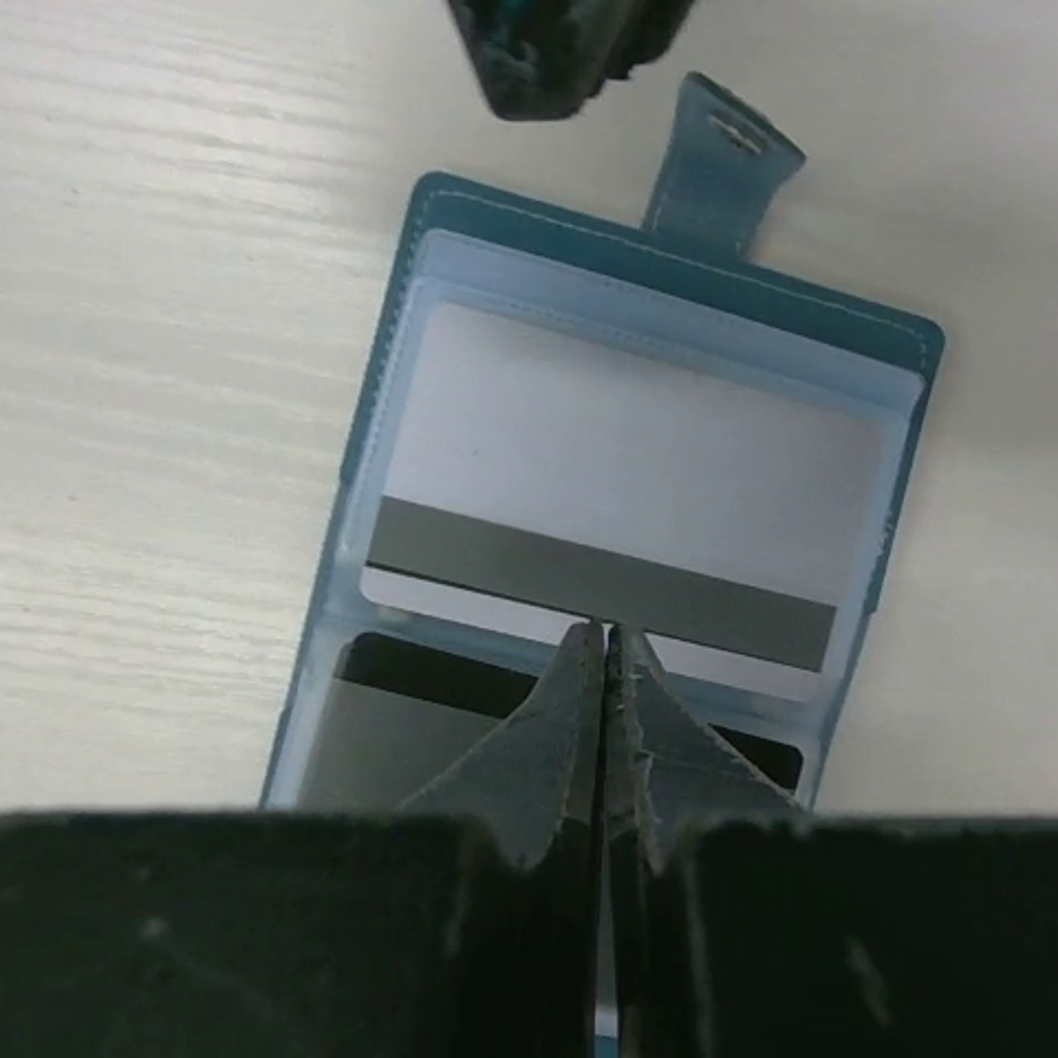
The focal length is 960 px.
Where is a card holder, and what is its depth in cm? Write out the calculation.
Location: (642, 413)
Endpoints: (361, 409), (888, 542)
Span in the image = √((888 - 361)² + (542 - 409)²) = 544 px
Actual span ≈ 10.0 cm
Distance from the camera = focal length × actual span / span in the image = 960 × 10.0 / 544 = 17.6 cm
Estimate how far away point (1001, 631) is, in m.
0.195
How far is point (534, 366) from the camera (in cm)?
16.9
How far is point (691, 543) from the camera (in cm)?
17.4
